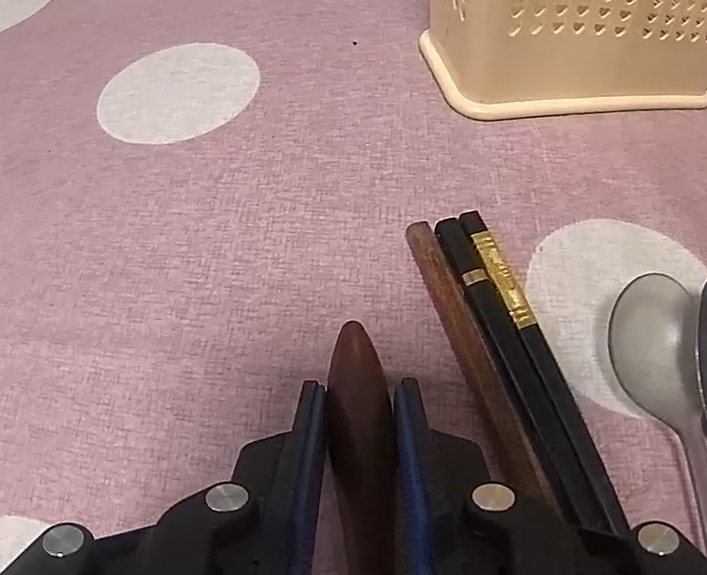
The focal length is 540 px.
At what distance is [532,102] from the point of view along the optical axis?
18.7cm

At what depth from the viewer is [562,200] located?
16.7 centimetres

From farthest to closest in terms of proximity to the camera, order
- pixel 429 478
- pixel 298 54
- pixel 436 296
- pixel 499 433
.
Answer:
pixel 298 54
pixel 436 296
pixel 499 433
pixel 429 478

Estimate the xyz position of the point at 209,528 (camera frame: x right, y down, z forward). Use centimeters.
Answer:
(-2.1, 3.6, 7.2)

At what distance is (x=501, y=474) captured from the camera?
12.2cm

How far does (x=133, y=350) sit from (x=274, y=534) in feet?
0.273

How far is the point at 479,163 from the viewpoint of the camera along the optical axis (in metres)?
0.177

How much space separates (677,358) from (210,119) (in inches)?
6.92

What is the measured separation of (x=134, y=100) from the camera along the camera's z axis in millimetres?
200

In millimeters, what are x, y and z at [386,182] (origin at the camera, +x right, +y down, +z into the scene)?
(11, -34, 172)

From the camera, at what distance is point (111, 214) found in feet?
0.548

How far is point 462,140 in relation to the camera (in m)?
0.183

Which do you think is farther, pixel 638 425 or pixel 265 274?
pixel 265 274

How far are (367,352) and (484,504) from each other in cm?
5.7

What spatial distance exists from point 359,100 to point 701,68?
0.488 ft

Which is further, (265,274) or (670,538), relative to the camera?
(265,274)

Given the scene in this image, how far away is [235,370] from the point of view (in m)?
0.137

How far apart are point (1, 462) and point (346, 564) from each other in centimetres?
9.7

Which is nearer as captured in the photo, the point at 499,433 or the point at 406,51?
the point at 499,433

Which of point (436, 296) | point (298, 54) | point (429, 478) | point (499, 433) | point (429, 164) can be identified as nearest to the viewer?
point (429, 478)

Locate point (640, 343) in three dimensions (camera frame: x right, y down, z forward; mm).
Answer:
(74, 15, 125)

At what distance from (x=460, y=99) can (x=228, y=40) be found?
11.2 cm

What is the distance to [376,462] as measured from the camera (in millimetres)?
115
